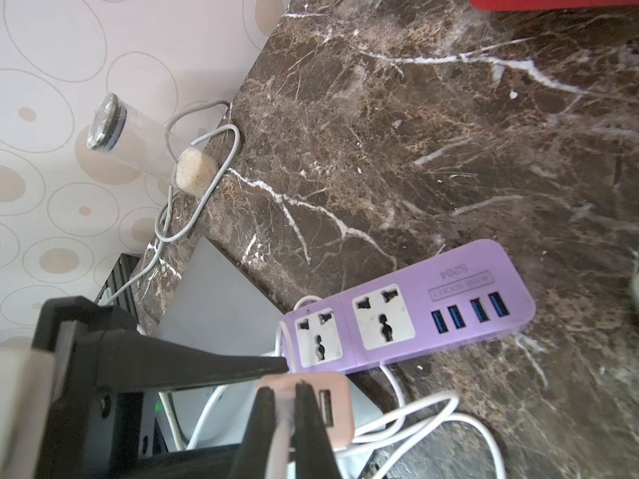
**What would the purple power strip measure tip to tip? In mm, please. Use a full sentence.**
Based on the photo, the length of the purple power strip is estimated at 148 mm.

**What's the distance to the purple power strip from the camera position? In mm, please. Use a full sentence.**
The camera sees the purple power strip at a depth of 163 mm.

